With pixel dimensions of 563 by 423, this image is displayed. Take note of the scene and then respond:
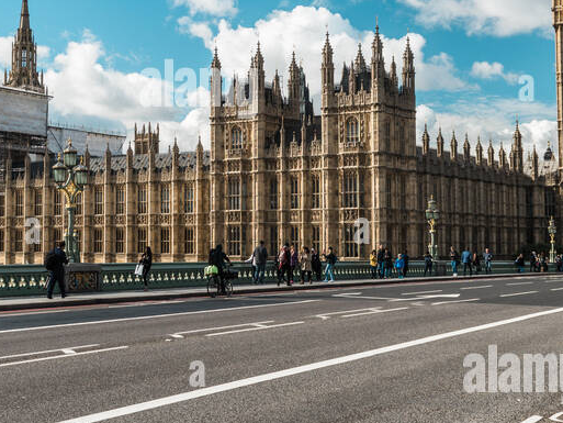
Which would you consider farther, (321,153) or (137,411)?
(321,153)

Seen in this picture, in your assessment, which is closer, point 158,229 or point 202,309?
point 202,309

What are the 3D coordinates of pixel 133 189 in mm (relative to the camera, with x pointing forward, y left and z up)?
(71544, 12393, 1824)

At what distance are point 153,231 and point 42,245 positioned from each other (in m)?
13.0

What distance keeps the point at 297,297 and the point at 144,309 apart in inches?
289

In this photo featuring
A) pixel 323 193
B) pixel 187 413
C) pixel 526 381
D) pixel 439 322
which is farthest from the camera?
pixel 323 193

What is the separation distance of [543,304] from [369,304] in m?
5.10

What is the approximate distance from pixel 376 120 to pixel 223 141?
1316cm

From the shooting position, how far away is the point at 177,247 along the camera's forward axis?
69.4 m

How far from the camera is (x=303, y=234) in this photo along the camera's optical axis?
6360 centimetres

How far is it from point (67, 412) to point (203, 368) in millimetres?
3420

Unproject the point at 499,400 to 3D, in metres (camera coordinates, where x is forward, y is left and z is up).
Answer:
(10.42, -2.47, -2.14)

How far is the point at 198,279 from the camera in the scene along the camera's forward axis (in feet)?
121

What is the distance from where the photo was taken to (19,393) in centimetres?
1008

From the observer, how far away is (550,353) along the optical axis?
14921 millimetres

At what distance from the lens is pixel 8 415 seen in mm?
8816

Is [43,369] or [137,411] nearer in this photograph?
[137,411]

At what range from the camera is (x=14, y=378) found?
11175mm

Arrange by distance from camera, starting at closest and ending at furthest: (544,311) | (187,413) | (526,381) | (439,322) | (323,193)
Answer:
1. (187,413)
2. (526,381)
3. (439,322)
4. (544,311)
5. (323,193)

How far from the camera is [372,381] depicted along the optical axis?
11552mm

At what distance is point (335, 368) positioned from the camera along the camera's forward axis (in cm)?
1264

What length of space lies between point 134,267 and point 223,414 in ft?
88.4

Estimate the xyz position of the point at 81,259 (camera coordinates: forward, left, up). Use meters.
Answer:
(75.51, 17.61, -4.26)
